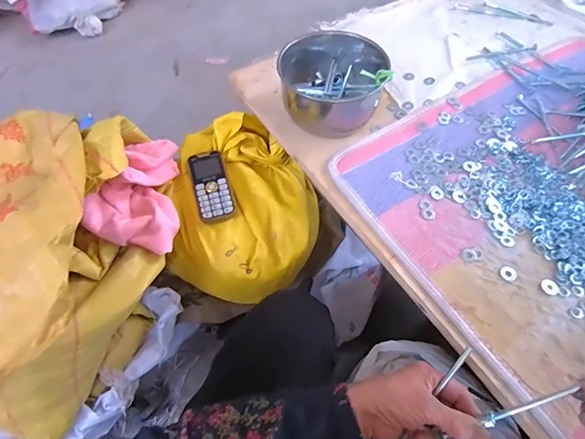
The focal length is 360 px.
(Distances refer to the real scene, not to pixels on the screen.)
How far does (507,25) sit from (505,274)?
568 mm

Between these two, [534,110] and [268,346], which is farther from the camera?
[534,110]

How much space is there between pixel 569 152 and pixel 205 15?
151.6 centimetres

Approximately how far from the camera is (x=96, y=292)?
465 mm

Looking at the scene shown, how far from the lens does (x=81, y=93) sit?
4.462 feet

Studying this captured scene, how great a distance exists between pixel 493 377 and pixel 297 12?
1.73m

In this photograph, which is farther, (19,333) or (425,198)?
(425,198)

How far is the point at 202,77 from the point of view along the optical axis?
1464 millimetres

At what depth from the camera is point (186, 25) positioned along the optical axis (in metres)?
1.50

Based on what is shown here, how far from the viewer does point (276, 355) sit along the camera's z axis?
43.4 cm

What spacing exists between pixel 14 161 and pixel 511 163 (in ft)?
2.27

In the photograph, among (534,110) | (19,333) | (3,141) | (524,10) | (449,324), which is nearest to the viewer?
(19,333)

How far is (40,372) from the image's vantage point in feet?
1.47

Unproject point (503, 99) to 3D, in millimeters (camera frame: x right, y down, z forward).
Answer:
(356, -204, 606)

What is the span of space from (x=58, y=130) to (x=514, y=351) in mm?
619

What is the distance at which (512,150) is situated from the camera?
0.54 m

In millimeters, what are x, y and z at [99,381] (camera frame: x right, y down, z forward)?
(-294, 246, 550)

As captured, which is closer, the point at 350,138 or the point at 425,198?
the point at 425,198

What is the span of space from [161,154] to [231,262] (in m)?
0.20

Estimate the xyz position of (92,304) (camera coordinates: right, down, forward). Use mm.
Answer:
(-253, 107, 458)

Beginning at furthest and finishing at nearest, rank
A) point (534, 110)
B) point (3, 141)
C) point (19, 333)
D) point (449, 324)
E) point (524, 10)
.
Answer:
point (524, 10)
point (534, 110)
point (3, 141)
point (449, 324)
point (19, 333)

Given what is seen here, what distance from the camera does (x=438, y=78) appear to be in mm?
640

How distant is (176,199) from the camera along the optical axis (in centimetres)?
57.1
